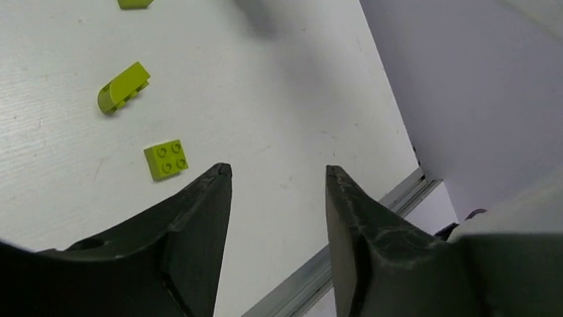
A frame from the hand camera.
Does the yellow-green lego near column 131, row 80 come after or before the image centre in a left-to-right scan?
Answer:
before
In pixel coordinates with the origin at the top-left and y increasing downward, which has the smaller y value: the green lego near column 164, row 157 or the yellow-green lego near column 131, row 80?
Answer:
the yellow-green lego
